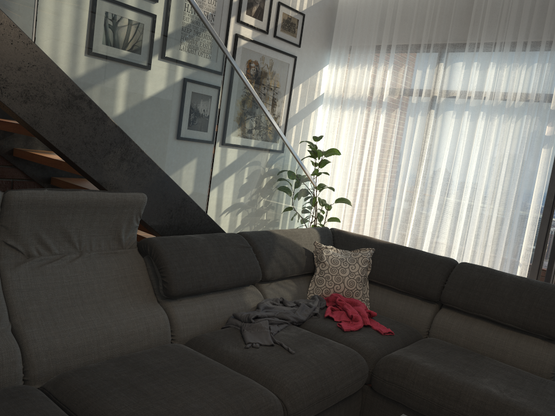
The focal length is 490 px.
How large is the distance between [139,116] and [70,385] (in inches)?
51.3

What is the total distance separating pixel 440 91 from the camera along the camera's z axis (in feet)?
14.7

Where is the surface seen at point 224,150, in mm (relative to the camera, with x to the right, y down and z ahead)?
(-315, -341, 2891)

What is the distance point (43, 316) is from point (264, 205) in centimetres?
167

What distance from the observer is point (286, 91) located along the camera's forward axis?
4.93m

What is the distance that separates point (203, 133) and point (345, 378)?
4.93 feet

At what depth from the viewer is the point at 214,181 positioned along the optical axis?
9.44 ft

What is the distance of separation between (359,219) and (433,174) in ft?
2.91

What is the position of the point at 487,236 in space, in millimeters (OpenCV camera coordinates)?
(1879, 258, 4355)

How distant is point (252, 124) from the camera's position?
303cm

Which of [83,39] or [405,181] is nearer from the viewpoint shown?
[83,39]

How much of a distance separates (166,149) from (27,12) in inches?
35.1

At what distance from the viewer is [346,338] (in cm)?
243

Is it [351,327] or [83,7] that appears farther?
[351,327]

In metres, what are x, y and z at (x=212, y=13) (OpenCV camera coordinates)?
(-0.54, -1.62, 4.05)

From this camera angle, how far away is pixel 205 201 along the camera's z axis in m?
2.86

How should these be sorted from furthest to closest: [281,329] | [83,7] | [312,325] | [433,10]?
[433,10] → [312,325] → [281,329] → [83,7]

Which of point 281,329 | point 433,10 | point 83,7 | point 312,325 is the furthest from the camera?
point 433,10

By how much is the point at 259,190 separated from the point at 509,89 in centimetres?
243

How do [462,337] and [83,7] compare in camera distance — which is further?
[462,337]

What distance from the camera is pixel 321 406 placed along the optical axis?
1.97 m

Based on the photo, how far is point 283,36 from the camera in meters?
4.75

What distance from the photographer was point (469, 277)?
9.18 ft
